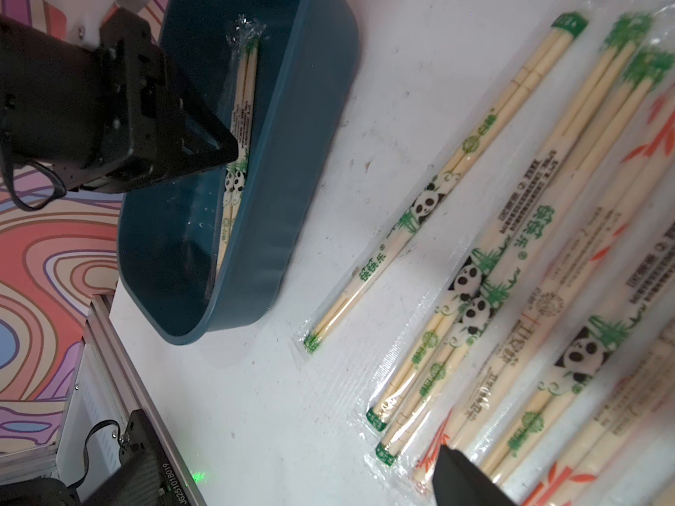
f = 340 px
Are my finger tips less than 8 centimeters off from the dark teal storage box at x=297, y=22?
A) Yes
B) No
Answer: B)
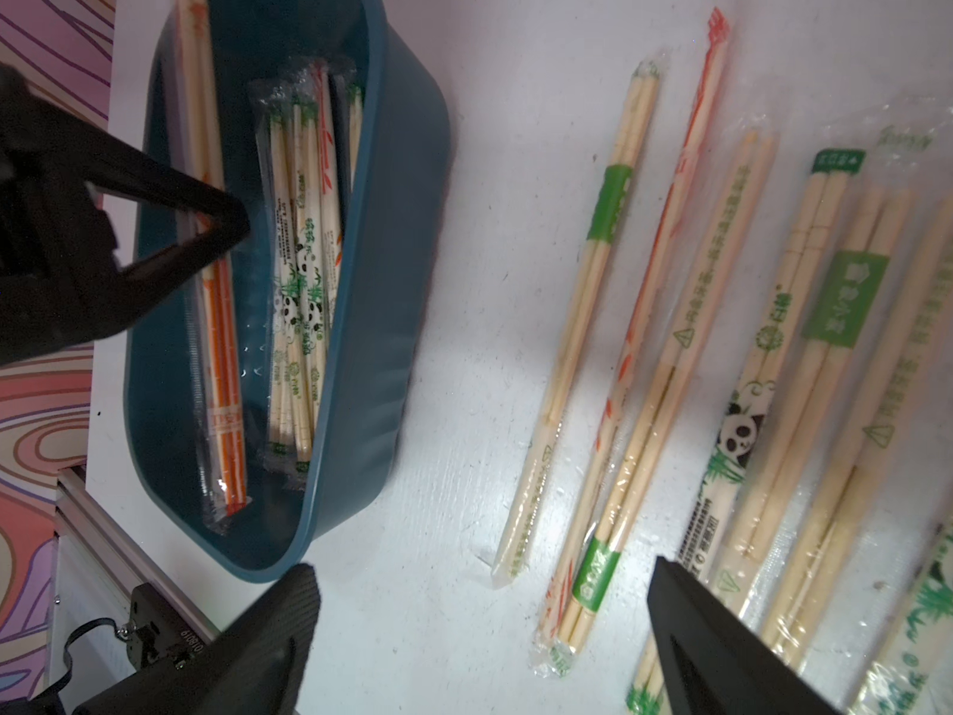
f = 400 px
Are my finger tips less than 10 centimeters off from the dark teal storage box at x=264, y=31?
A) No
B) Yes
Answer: A)
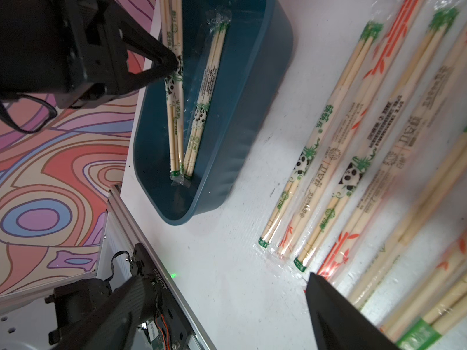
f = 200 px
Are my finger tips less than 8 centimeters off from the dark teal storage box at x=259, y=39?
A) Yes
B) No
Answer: B)
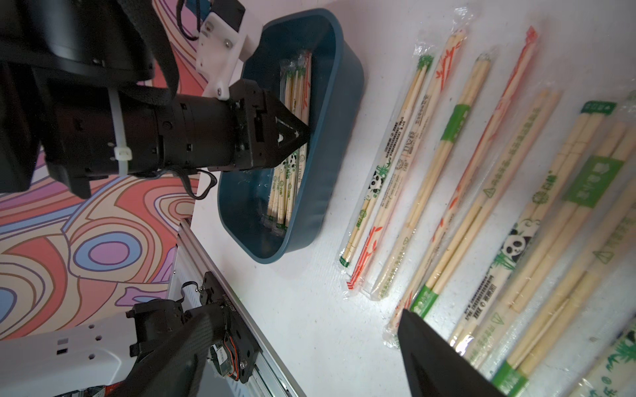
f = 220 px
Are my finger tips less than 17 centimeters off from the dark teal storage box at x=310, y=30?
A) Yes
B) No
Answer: B)
